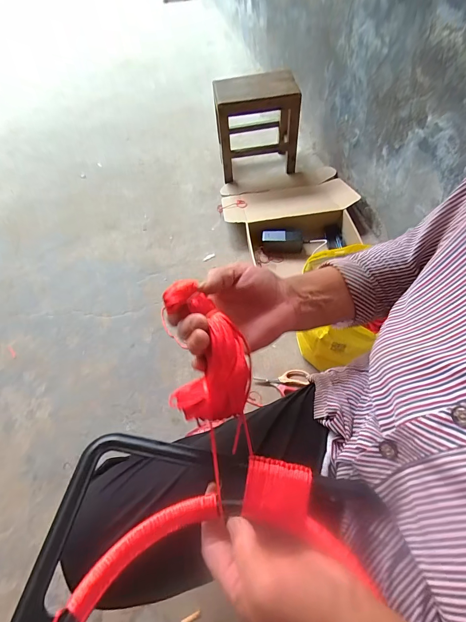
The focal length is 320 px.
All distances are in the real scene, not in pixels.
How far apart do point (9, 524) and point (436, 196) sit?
3.915 ft

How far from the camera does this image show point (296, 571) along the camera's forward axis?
0.745 ft

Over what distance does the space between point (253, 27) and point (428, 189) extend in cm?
125.2

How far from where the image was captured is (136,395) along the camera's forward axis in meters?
0.811

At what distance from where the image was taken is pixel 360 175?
3.317 feet

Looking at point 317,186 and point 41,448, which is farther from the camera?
point 317,186

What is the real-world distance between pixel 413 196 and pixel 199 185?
2.322 ft

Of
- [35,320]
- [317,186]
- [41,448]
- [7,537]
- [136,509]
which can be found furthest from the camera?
[317,186]

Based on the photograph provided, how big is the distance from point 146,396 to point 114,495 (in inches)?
18.86

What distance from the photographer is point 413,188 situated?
81.4 centimetres

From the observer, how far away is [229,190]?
1185 millimetres

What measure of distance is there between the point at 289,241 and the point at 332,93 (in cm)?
52.3

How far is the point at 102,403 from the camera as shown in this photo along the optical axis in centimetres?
81.3

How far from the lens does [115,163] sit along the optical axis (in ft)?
4.231

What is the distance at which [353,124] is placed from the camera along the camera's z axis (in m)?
0.984

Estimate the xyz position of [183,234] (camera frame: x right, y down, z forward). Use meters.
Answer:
(-0.173, -0.265, 1.108)

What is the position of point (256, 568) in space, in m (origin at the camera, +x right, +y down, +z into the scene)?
(0.016, 0.179, 0.223)

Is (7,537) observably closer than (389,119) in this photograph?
Yes

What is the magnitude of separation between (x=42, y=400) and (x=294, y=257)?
0.812 meters

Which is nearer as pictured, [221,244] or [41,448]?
[41,448]

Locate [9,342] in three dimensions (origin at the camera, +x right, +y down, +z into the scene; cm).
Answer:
(-64.5, 9.0, 92.4)

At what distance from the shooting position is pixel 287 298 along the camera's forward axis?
1.151ft

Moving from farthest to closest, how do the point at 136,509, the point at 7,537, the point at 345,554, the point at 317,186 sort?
the point at 317,186 → the point at 7,537 → the point at 136,509 → the point at 345,554
